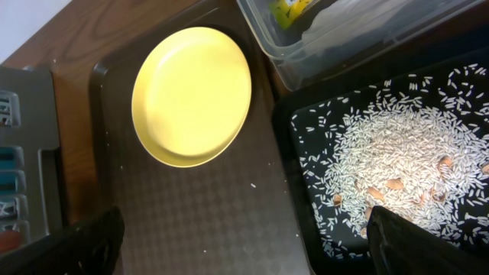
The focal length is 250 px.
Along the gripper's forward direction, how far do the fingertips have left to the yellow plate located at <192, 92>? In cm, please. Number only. 25.8
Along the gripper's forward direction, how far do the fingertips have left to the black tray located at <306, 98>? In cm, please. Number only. 19.6
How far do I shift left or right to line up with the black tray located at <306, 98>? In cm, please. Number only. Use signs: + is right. 7.0
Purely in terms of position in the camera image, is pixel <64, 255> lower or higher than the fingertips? lower
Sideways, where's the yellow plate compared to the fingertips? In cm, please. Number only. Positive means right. -6.9
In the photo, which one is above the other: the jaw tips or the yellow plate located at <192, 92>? the yellow plate located at <192, 92>
